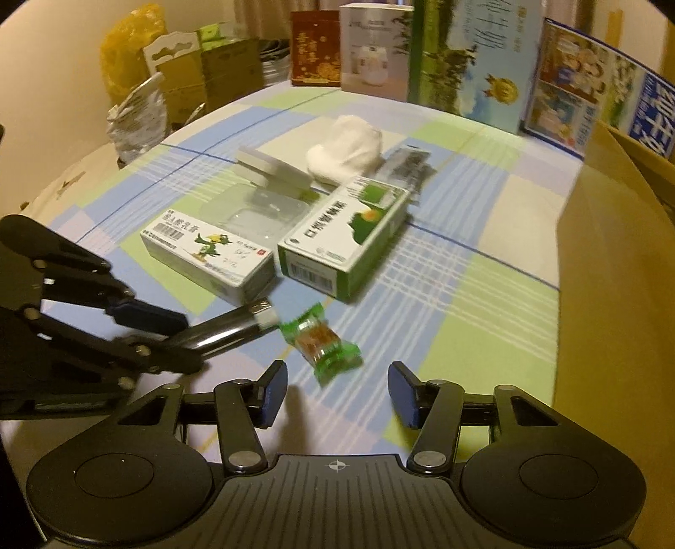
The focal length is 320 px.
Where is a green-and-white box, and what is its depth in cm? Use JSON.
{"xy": [341, 240], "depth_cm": 21.3}
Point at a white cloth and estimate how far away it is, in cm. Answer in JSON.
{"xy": [346, 148], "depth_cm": 29.2}
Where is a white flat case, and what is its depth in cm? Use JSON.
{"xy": [274, 168], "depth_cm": 24.7}
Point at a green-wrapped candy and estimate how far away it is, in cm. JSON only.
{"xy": [321, 343], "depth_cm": 17.7}
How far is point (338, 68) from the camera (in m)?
0.505
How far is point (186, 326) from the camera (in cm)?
18.8
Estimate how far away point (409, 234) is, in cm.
26.1
